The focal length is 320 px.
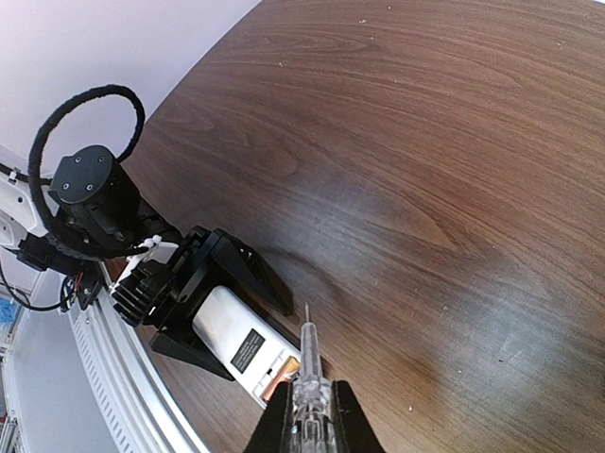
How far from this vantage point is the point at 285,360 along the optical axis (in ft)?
0.757

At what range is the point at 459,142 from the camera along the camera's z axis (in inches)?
10.11

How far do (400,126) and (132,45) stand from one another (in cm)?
57.8

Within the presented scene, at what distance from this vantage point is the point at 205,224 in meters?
0.358

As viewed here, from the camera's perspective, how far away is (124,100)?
0.566 metres

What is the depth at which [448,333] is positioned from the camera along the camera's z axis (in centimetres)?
20.0

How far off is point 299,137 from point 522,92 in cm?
24.3

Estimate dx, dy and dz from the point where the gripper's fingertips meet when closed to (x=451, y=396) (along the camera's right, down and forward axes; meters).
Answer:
(0.096, 0.062, 0.088)

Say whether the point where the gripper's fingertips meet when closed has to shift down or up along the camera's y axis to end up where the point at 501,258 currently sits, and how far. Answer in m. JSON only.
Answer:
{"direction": "up", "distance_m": 0.030}

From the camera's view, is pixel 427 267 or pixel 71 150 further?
pixel 71 150

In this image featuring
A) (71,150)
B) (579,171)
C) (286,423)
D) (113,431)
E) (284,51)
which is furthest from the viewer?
(71,150)

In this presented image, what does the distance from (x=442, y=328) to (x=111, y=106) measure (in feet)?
2.261

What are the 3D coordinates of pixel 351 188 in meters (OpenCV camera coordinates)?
(0.040, -0.033, 0.289)

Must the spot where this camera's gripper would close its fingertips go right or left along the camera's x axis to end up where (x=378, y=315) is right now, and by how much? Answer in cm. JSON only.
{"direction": "right", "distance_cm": 5.2}

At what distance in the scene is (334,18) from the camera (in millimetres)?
441

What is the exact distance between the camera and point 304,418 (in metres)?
0.070

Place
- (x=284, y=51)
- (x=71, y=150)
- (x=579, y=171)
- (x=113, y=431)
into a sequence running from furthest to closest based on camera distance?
1. (x=71, y=150)
2. (x=284, y=51)
3. (x=113, y=431)
4. (x=579, y=171)

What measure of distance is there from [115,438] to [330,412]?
15.18 inches

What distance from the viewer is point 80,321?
406mm

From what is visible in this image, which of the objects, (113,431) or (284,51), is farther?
(284,51)

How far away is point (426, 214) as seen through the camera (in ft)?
0.805

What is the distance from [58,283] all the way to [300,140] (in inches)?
21.98

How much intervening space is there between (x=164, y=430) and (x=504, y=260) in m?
0.354

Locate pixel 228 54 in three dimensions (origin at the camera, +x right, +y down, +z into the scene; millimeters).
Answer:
(-152, -329, 548)

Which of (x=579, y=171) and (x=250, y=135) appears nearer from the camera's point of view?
(x=579, y=171)

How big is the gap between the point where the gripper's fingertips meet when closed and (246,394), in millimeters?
188

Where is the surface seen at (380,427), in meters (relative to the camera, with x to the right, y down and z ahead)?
(0.052, 0.143, 0.192)
